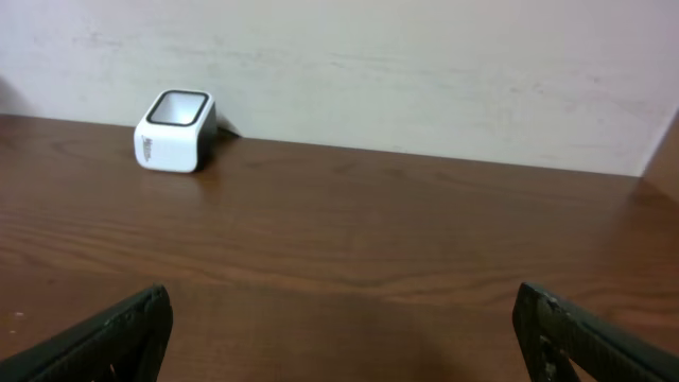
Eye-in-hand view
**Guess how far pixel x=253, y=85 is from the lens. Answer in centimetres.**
57.3 cm

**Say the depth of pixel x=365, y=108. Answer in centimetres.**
57.8 cm

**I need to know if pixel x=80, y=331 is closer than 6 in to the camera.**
yes

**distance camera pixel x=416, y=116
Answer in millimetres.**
578 mm

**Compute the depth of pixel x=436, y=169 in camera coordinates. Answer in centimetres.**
57.0 cm

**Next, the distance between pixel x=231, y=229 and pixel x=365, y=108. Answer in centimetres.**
31.0 cm

